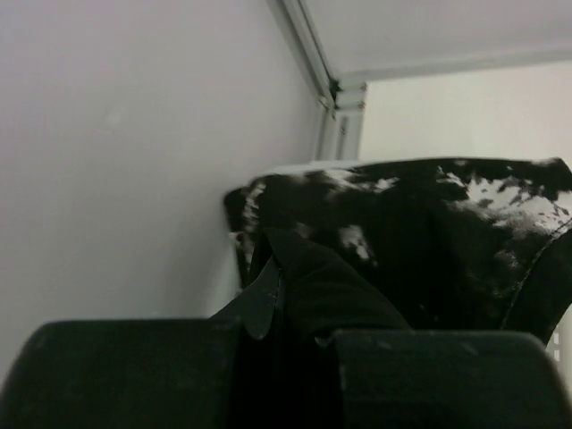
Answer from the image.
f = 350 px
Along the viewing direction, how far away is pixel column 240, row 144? Approx. 34.5 cm
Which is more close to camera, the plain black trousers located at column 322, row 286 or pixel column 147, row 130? The plain black trousers located at column 322, row 286
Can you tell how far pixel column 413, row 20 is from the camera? Approx. 39.6 cm
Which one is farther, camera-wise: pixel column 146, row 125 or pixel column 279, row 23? Pixel column 279, row 23
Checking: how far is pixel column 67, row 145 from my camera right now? Approx. 18.7 cm
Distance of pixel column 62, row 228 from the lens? Approx. 18.8 cm
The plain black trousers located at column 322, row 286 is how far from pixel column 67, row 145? Approx. 16.7 cm
